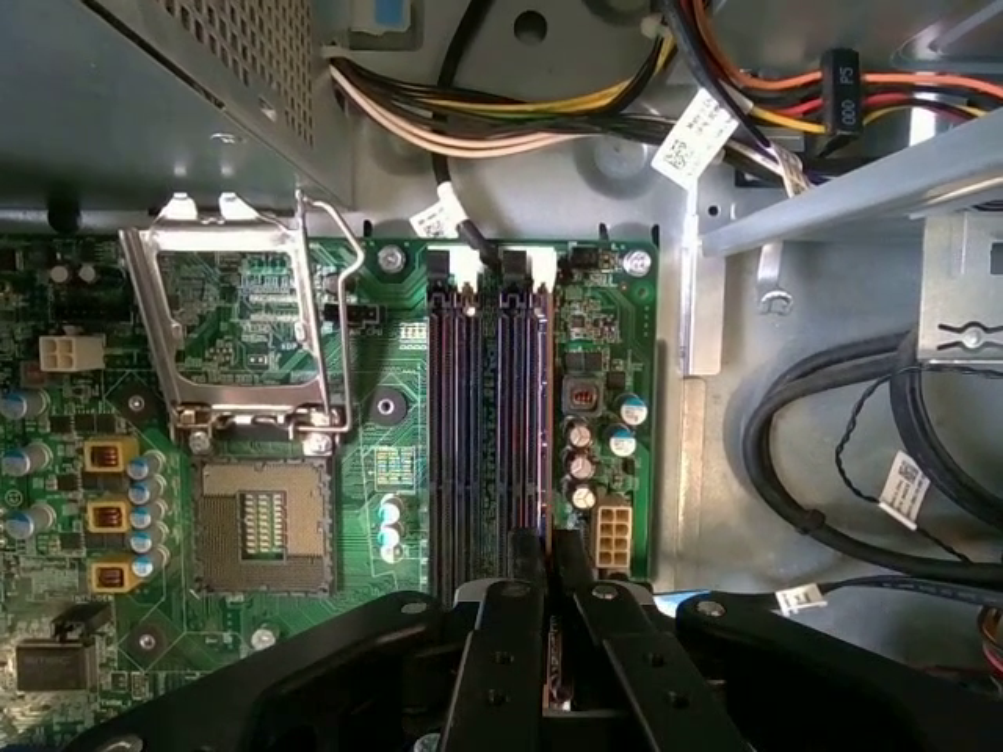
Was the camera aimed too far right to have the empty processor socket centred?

yes

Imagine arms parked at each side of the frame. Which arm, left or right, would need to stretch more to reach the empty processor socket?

right

